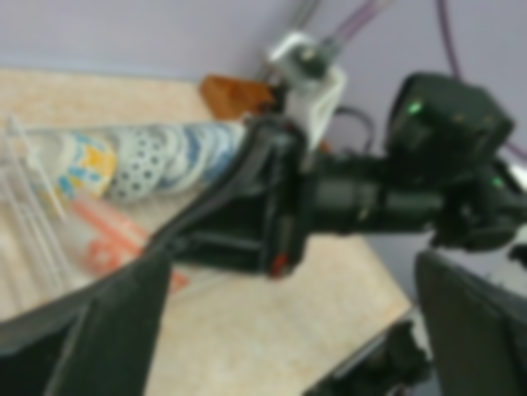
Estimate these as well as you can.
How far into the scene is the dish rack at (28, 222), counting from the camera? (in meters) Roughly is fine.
0.59 metres.
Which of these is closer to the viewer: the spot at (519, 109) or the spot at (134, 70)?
The spot at (519, 109).
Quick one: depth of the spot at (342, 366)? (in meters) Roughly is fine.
0.71 metres.
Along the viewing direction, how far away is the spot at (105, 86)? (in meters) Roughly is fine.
0.85 metres.
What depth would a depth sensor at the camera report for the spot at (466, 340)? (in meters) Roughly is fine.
0.10 metres.
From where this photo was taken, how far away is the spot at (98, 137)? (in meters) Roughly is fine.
0.57 metres.
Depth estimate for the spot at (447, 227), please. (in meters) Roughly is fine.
0.31 metres.
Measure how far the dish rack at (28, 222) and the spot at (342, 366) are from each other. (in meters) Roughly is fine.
0.53 metres.
